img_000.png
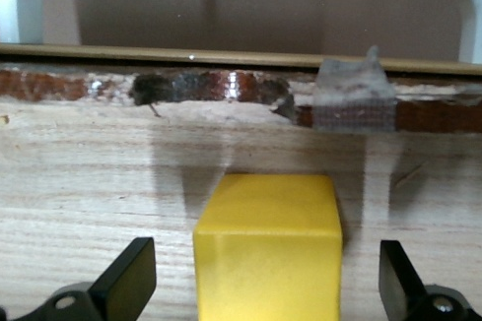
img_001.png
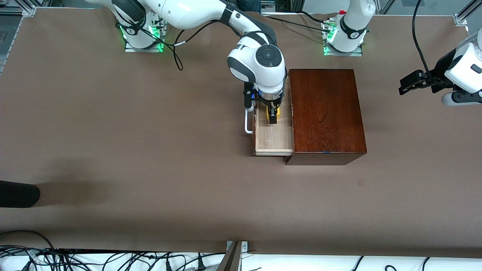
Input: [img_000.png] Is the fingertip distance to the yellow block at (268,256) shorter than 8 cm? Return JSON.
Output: {"value": true}
